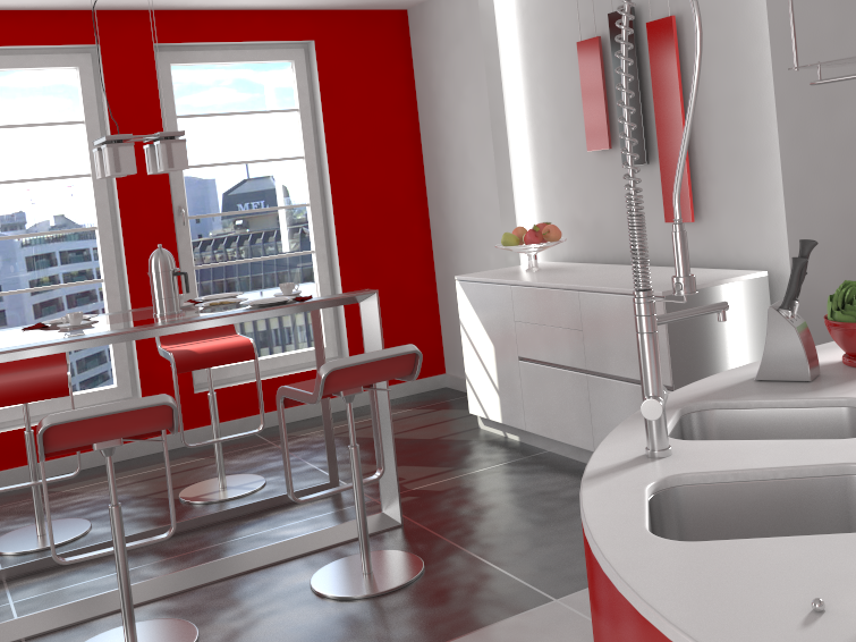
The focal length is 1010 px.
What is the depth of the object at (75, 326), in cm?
396.6
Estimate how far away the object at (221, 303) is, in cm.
420.0
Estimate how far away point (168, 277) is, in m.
4.043
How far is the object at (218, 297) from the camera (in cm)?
448.4
